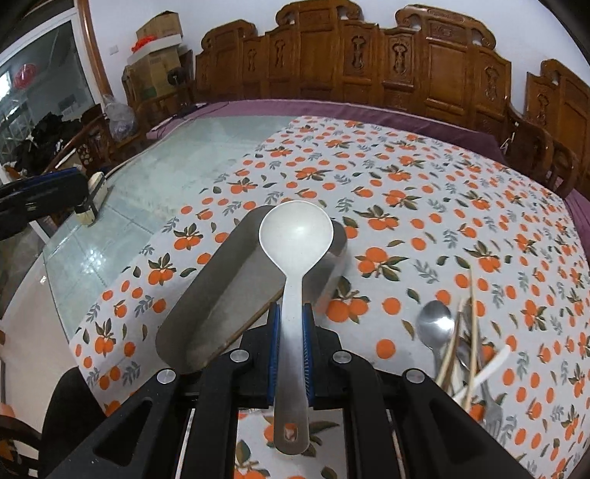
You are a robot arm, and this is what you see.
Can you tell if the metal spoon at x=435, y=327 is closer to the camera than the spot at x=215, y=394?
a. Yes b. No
b.
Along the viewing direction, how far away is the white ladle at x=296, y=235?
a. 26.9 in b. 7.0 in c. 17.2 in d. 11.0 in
b.
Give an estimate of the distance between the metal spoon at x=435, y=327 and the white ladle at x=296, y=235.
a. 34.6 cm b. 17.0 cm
b.
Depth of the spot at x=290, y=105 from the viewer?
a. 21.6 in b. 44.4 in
b.
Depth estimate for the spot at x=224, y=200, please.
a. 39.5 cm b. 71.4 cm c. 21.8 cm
a.
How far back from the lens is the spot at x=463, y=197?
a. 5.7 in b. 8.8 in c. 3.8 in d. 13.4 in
d.
